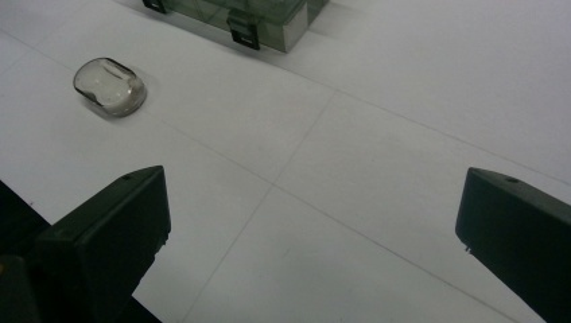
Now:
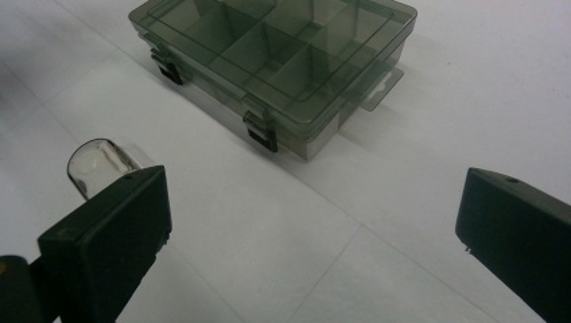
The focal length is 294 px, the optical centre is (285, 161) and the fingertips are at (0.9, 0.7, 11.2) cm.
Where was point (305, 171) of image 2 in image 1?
[286, 60]
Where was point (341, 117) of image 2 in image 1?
[309, 11]
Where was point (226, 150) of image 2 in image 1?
[215, 56]
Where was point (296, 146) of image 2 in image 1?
[275, 35]
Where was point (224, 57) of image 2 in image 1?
out of view
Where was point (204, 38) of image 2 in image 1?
out of view
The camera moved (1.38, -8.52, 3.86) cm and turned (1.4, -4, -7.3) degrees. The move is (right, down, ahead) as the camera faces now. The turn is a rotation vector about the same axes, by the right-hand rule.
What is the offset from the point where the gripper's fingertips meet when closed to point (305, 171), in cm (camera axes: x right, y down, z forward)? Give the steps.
Match in image 1: (286, 60)
Lens distortion: small
Without the rotation = (286, 60) rotated by (-1.4, 4, 7.3) degrees = (319, 70)
Parallax in y = 70 - 171 = -101 px
Pixels from centre = 70 - 161 = -91 px
Depth = (focal length · move down - pixels from centre · move ahead) / parallax = (294 · (-8.52) - (-91) · 3.86) / (-101) = (-2504.88 - (-351.26)) / (-101) = -2153.62 / (-101) = 21.3 cm
Right of the camera = (x - centre x) · depth / focal length = (305 - 285) · 21.3 / 294 = 1.4 cm
Down from the camera = (y - centre y) · depth / focal length = (171 - 161) · 21.3 / 294 = 0.7 cm
Offset = (right, down, depth) - fingertips = (1.4, 0.7, 21.3) - (0.9, 0.7, 11.2) = (0.5, 0.0, 10.1) cm
Between the fingers? no
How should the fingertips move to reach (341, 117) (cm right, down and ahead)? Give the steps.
Match in image 1: (309, 11)
Lens distortion: small
Without the rotation = (309, 11) rotated by (-1.4, 4, 7.3) degrees = (348, 24)
Parallax in y = 24 - 117 = -93 px
Pixels from centre = 24 - 161 = -137 px
Depth = (focal length · move down - pixels from centre · move ahead) / parallax = (294 · (-8.52) - (-137) · 3.86) / (-93) = (-2504.88 - (-528.82)) / (-93) = -1976.06 / (-93) = 21.2 cm
Right of the camera = (x - centre x) · depth / focal length = (341 - 285) · 21.2 / 294 = 4.0 cm
Down from the camera = (y - centre y) · depth / focal length = (117 - 161) · 21.2 / 294 = -3.2 cm
Offset = (right, down, depth) - fingertips = (4.0, -3.2, 21.2) - (0.9, 0.7, 11.2) = (3.1, -3.9, 10.0) cm
Between the fingers? no
